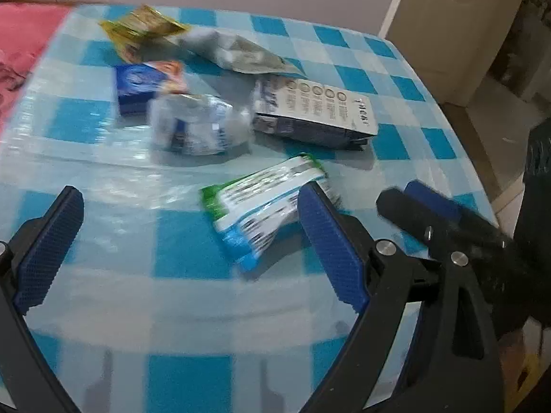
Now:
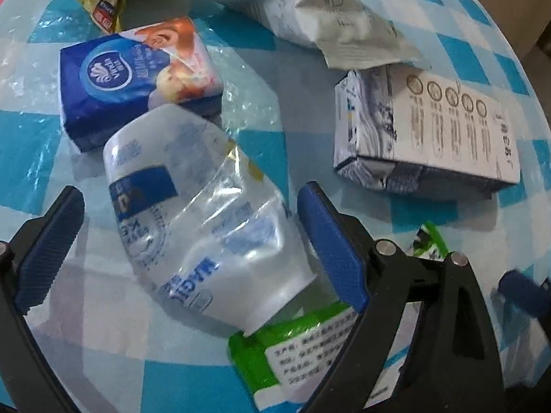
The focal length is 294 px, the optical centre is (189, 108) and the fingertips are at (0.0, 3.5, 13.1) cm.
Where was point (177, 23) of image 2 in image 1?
[173, 62]
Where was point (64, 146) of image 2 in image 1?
[112, 114]
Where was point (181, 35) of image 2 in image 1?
[175, 68]
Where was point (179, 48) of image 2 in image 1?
[174, 73]
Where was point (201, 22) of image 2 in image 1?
[182, 61]
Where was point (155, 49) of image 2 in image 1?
[161, 72]
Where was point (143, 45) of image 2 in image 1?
[155, 69]
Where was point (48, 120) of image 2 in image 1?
[101, 103]
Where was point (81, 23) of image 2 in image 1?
[112, 57]
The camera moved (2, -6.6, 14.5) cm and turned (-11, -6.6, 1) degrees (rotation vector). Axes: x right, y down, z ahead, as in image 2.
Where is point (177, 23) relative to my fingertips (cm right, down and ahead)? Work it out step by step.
In image 1: (173, 62)
Lens distortion: too large to triangulate
Depth by eye ≈ 15.0 cm
Right of the camera ≈ -0.6 cm
Down from the camera ≈ -4.5 cm
Offset = (right, down, depth) - fingertips = (-0.6, -4.5, 15.0) - (0.0, 3.5, 13.1) = (-0.6, -8.0, 1.9) cm
Between the fingers? no
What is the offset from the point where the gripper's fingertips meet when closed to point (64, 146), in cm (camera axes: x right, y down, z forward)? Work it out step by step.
In image 1: (112, 114)
Lens distortion: small
Corrected for the turn = (112, 114) rotated by (11, 6.6, -1) degrees = (146, 59)
Parallax in y = 59 - 146 = -87 px
Pixels from centre = 59 - 108 = -49 px
Depth = (focal length * move down - pixels from centre * move ahead) / parallax = (294 * (-6.6) - (-49) * 14.5) / (-87) = (-1940.4 - (-710.5)) / (-87) = -1229.9 / (-87) = 14.1 cm
Right of the camera ≈ -6.5 cm
Down from the camera ≈ 2.0 cm
Offset = (right, down, depth) - fingertips = (-6.5, 2.0, 14.1) - (0.0, 3.5, 13.1) = (-6.5, -1.5, 1.0) cm
Between the fingers? no
